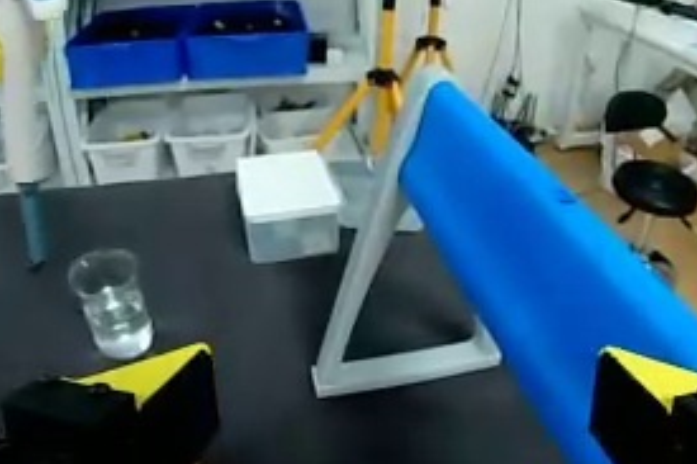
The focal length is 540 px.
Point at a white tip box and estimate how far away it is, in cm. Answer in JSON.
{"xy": [287, 206], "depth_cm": 55.0}
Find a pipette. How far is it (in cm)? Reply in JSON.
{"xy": [31, 95], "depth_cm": 21.6}
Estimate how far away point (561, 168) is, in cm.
252.6
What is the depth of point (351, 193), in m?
0.659
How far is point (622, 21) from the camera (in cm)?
210.0
